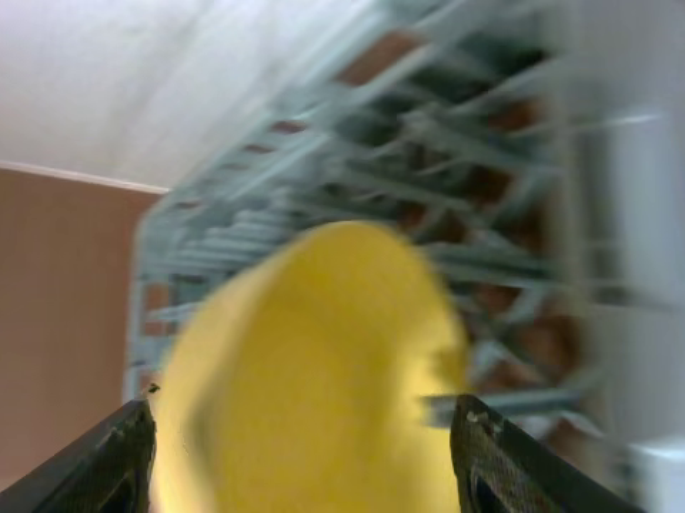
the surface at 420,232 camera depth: 28 cm
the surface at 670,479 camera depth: 13 cm
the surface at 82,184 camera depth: 66 cm
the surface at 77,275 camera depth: 63 cm
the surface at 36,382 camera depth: 58 cm
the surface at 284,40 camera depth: 38 cm
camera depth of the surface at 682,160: 16 cm
